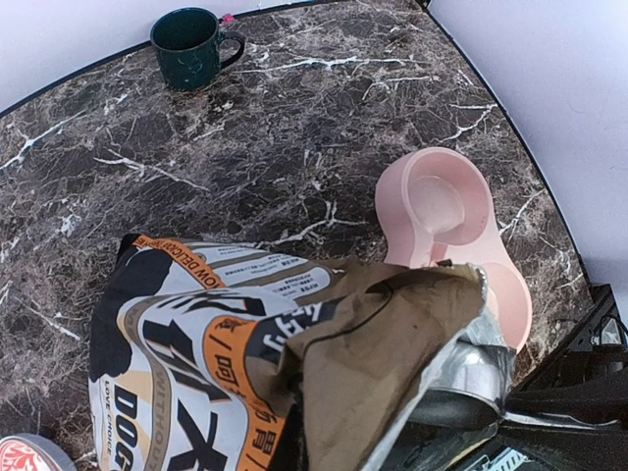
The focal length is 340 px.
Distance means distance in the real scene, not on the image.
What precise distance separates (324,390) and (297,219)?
1.073ft

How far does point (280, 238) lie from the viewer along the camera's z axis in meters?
0.390

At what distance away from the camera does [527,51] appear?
1.492 feet

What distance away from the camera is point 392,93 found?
1.549 ft

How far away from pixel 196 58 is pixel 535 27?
55.9 centimetres

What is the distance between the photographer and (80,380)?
0.310 metres

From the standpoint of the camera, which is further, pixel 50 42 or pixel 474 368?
pixel 50 42

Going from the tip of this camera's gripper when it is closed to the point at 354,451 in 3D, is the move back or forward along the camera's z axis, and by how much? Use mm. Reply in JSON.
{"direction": "back", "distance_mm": 30}

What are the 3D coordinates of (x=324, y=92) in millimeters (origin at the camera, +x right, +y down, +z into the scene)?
(26, -205, 452)

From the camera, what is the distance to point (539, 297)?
1.407 feet

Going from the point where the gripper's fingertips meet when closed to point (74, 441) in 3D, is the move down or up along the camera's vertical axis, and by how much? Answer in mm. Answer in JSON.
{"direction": "down", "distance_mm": 193}

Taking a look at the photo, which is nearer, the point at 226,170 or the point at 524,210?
the point at 226,170

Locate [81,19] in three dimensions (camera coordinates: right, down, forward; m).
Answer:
(-0.327, -0.317, 0.344)

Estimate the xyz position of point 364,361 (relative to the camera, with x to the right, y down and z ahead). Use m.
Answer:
(0.015, 0.032, 0.083)

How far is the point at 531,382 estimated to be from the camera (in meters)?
0.391

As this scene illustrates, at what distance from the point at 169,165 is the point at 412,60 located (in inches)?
16.72

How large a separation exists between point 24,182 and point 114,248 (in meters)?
0.189

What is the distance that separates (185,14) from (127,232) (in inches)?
11.55

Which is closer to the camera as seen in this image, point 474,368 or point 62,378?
point 474,368

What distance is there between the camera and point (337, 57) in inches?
18.68

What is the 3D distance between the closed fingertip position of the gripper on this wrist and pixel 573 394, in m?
0.110

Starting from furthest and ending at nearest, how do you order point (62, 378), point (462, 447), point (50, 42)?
point (50, 42) → point (62, 378) → point (462, 447)

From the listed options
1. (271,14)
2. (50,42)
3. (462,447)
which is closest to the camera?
(462,447)

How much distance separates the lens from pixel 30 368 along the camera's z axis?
299 millimetres

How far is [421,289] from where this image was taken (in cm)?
10.9

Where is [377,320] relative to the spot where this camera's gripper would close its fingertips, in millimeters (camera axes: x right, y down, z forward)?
(19, -29, 5)

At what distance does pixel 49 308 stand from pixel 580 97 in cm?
84.1
